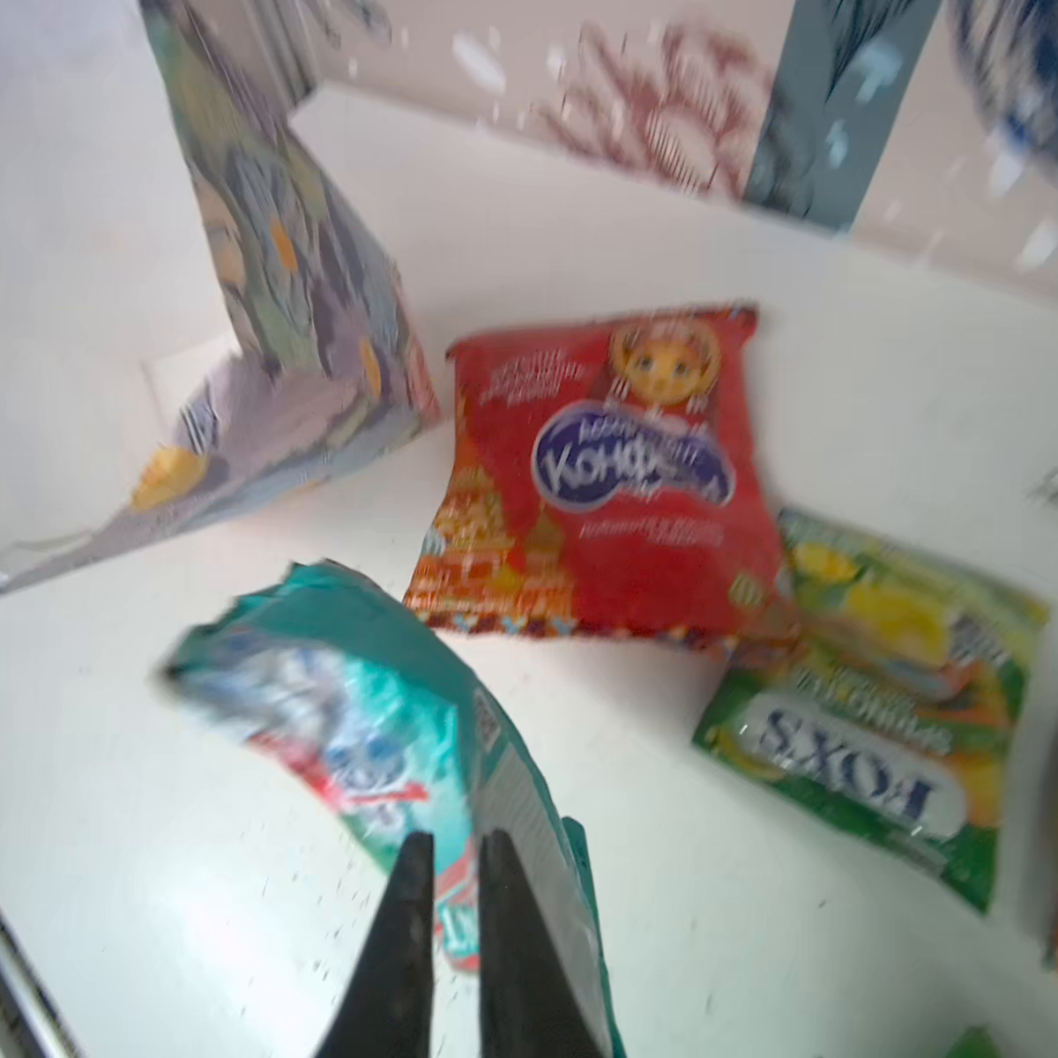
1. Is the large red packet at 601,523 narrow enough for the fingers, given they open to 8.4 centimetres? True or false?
false
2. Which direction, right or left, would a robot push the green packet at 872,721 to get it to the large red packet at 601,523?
left
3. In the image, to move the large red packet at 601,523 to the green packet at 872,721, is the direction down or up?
down
